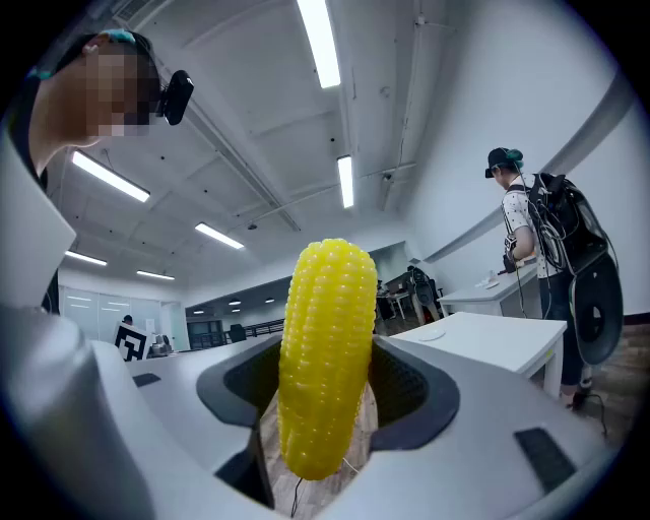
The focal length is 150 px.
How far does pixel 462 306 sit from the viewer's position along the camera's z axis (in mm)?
2411

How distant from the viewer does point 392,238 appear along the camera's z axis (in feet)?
12.706

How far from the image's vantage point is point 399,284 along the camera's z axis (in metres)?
5.567

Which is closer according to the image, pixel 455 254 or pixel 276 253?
pixel 455 254

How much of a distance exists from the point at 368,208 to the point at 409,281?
236.0 centimetres

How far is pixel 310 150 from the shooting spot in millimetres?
2243

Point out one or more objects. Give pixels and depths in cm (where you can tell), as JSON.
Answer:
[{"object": "plate", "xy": [432, 332], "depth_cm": 78.3}, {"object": "table", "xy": [488, 341]}]

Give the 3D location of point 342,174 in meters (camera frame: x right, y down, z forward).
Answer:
(0.259, -1.308, 2.140)

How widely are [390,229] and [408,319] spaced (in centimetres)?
273.7

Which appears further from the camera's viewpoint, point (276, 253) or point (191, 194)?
point (276, 253)

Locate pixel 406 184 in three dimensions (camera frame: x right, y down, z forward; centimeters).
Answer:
(184.4, -173.7, 305.5)

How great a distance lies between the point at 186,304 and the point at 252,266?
3.242 m

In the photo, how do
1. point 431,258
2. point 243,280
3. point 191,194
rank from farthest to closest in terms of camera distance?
point 243,280
point 431,258
point 191,194

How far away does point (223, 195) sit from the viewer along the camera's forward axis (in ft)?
8.797

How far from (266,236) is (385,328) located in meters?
4.461

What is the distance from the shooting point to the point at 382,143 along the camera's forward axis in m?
2.193

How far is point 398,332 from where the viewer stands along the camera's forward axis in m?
3.290

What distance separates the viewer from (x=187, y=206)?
255.5cm
